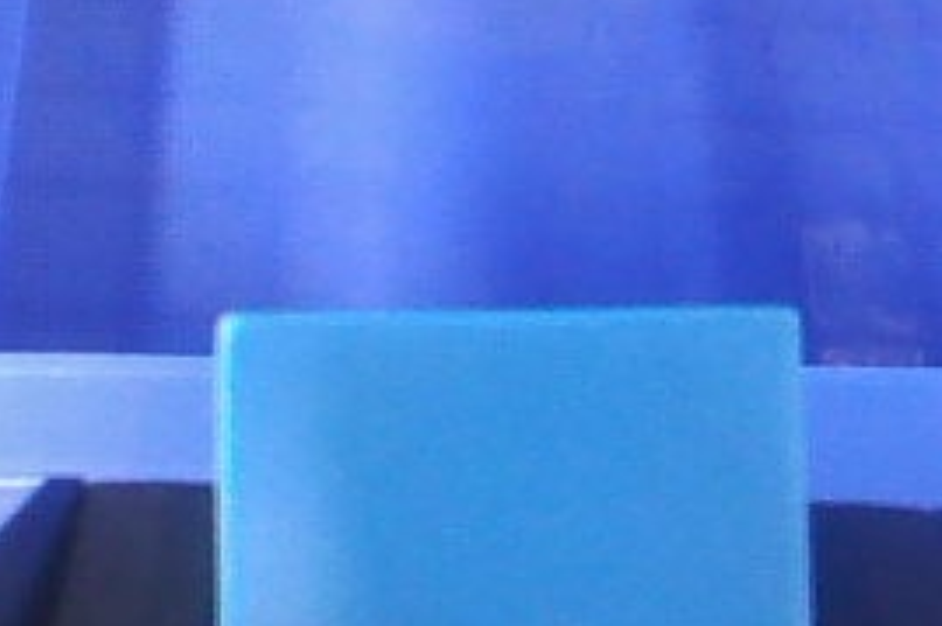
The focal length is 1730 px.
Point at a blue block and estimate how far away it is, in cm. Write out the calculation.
Position in the image: (516, 533)
Endpoints: (220, 616), (805, 607)
Size in pixels = √((805 − 220)² + (616 − 607)²) = 585 px
True size ≈ 3.3 cm
Distance = focal length × true size / size in pixels = 1730 × 3.3 / 585 = 9.8 cm
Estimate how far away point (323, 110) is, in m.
0.425
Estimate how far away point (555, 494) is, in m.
0.099
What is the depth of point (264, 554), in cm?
9.8
